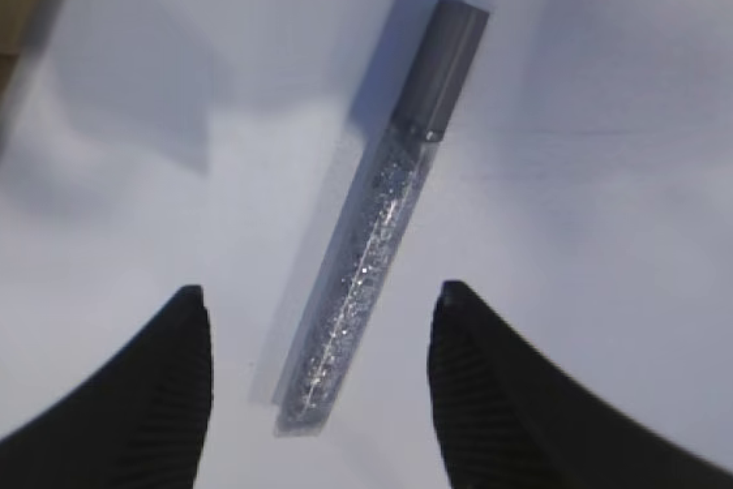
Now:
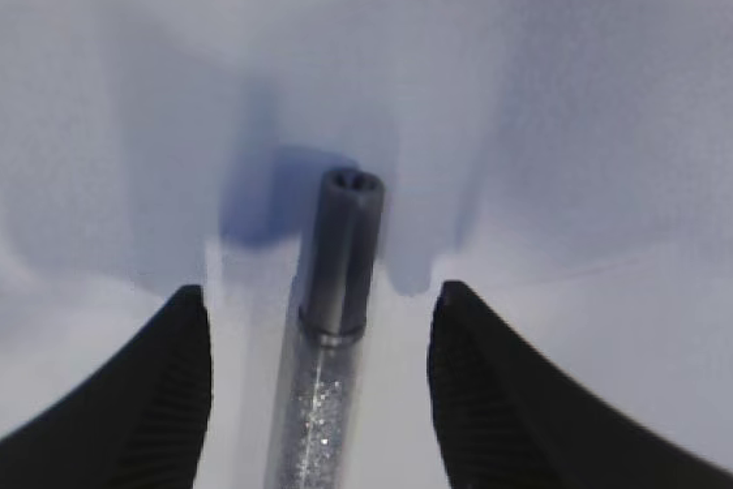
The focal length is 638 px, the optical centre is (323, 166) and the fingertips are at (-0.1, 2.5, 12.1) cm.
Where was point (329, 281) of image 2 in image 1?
[429, 77]
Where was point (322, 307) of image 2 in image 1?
[417, 100]
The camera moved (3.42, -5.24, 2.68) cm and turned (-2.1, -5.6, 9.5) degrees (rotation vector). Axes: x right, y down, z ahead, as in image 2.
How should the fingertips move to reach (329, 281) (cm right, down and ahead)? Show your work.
Same point in image 1: (429, 77)
Lens distortion: small
Without the rotation = (429, 77) rotated by (2.1, 5.6, -9.5) degrees = (476, 29)
Disparity in y = 29 - 281 = -252 px
Pixels from centre = 29 - 166 = -137 px
Depth = (focal length · move down - pixels from centre · move ahead) / disparity = (638 · (-5.24) - (-137) · 2.68) / (-252) = (-3343.12 - (-367.16)) / (-252) = -2975.96 / (-252) = 11.8 cm
Right of the camera = (x - centre x) · depth / focal length = (329 - 323) · 11.8 / 638 = 0.1 cm
Down from the camera = (y - centre y) · depth / focal length = (281 - 166) · 11.8 / 638 = 2.1 cm
Offset = (right, down, depth) - fingertips = (0.1, 2.1, 11.8) - (-0.1, 2.5, 12.1) = (0.2, -0.4, -0.3) cm
Would closing now pinch that exact spot? yes
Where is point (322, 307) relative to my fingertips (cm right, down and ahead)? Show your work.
Same point in image 1: (417, 100)
Lens distortion: small
Without the rotation = (417, 100) rotated by (2.1, 5.6, -9.5) degrees = (468, 55)
Disparity in y = 55 - 307 = -252 px
Pixels from centre = 55 - 166 = -111 px
Depth = (focal length · move down - pixels from centre · move ahead) / disparity = (638 · (-5.24) - (-111) · 2.68) / (-252) = (-3343.12 - (-297.48)) / (-252) = -3045.64 / (-252) = 12.1 cm
Right of the camera = (x - centre x) · depth / focal length = (322 - 323) · 12.1 / 638 = 0.0 cm
Down from the camera = (y - centre y) · depth / focal length = (307 - 166) · 12.1 / 638 = 2.7 cm
Offset = (right, down, depth) - fingertips = (0.0, 2.7, 12.1) - (-0.1, 2.5, 12.1) = (0.1, 0.2, 0.0) cm
Would closing now pinch that exact spot? yes
